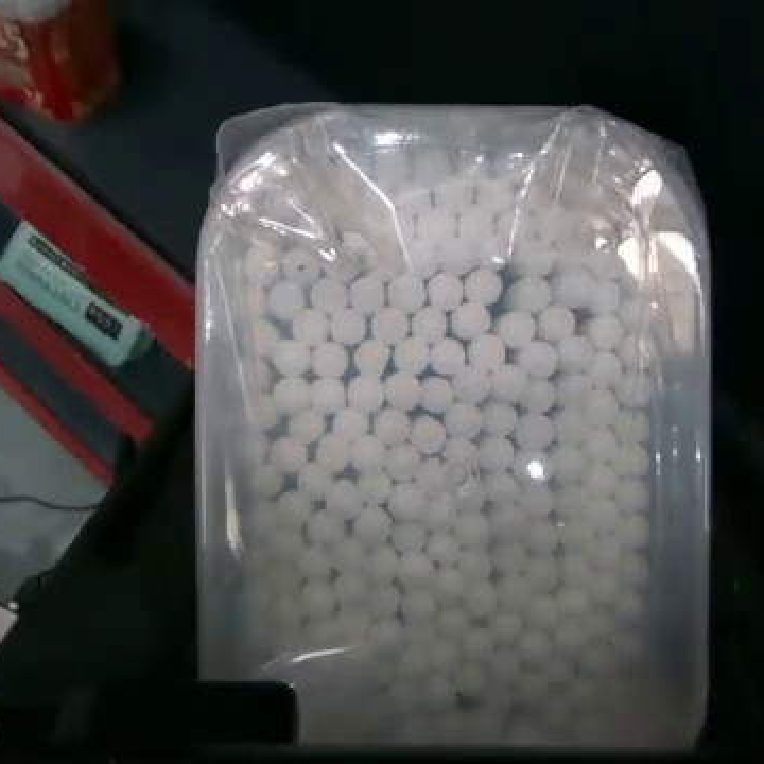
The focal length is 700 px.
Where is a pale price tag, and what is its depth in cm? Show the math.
Location: (68, 298)
Edge pixels: (7, 246), (142, 355)
Span in pixels = √((142 − 7)² + (355 − 246)²) = 174 px
Real span ≈ 18.4 cm
Depth = focal length × real span ÷ span in pixels = 700 × 18.4 ÷ 174 = 74.0 cm
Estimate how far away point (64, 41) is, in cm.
31.7
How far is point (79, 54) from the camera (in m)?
0.328
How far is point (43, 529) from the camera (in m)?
1.168
